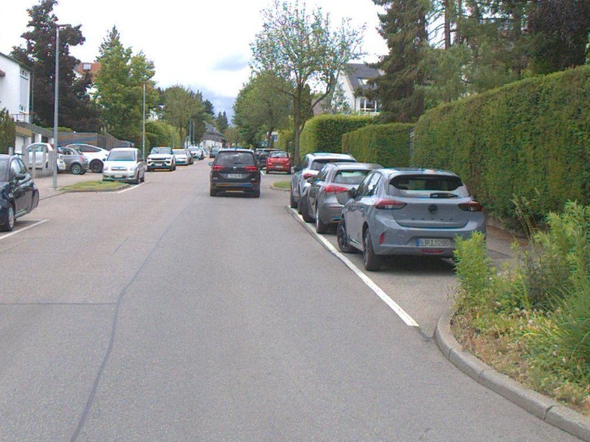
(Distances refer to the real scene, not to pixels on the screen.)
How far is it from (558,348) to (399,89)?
35.2 meters

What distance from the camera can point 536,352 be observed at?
747 cm

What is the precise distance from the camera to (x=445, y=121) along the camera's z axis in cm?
2306

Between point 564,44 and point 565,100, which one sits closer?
point 565,100

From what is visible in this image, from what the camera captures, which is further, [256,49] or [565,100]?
[256,49]

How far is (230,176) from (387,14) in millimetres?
15137

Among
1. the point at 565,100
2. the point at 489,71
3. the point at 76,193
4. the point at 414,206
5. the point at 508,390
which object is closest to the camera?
the point at 508,390

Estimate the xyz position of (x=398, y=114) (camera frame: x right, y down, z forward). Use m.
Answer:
(4.55, -4.48, 41.43)

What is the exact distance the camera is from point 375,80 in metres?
42.7

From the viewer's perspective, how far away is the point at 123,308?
947 centimetres

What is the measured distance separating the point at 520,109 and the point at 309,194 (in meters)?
6.80

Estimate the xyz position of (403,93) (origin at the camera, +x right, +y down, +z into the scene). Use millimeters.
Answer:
(5236, -5906, 45613)

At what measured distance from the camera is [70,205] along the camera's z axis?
2645cm

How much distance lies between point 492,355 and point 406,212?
5.87 metres

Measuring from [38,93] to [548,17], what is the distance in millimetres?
51833

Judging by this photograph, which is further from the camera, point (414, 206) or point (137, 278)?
point (414, 206)

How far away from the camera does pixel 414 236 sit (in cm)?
1325

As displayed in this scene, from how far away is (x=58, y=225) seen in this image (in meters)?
19.6

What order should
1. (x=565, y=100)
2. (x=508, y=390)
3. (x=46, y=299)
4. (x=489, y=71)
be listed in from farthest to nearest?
(x=489, y=71) → (x=565, y=100) → (x=46, y=299) → (x=508, y=390)

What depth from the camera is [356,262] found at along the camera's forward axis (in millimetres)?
14459

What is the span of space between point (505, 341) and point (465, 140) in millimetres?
13336

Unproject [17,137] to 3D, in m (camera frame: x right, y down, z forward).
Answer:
(-13.75, -3.92, 45.68)

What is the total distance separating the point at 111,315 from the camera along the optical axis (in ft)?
30.0
